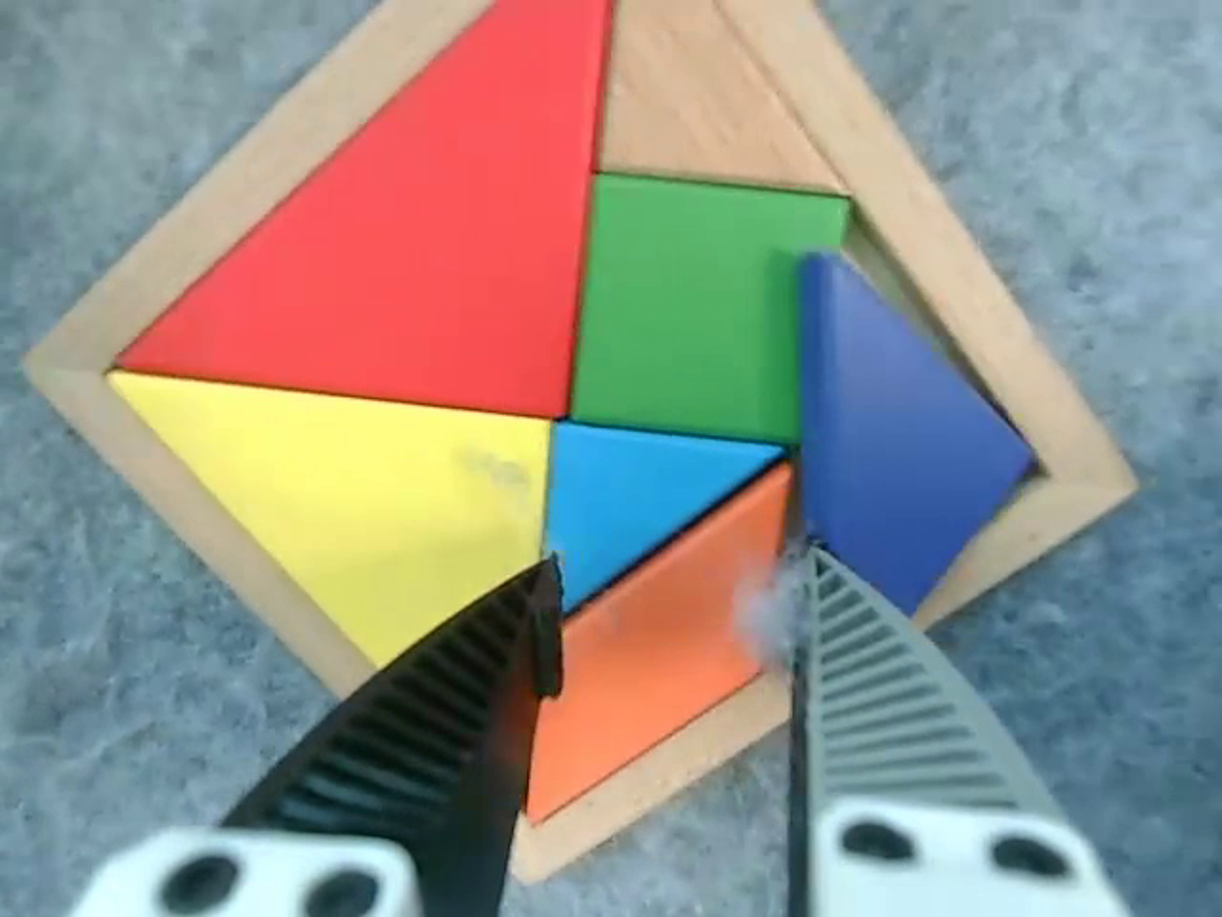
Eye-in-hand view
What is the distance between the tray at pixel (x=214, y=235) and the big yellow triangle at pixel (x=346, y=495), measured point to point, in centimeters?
4.2cm.
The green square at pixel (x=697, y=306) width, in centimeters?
3.0cm.
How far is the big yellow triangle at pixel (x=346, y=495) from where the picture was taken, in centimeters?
13.4cm.
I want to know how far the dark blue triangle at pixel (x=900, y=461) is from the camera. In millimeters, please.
127mm.
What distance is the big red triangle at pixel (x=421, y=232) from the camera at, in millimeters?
123mm.
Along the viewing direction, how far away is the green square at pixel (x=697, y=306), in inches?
4.8in.
